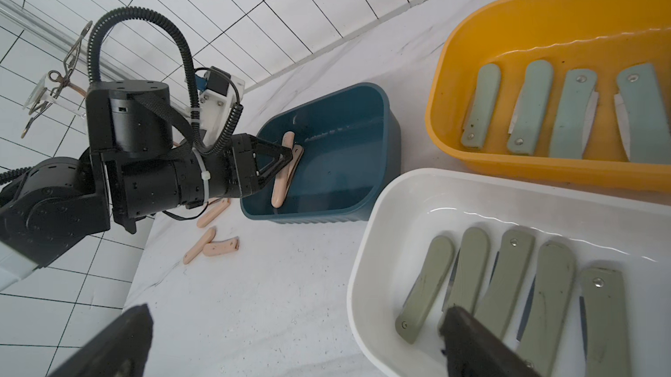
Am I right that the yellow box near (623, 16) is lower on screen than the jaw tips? No.
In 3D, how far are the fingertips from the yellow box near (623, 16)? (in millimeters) 364 millimeters.
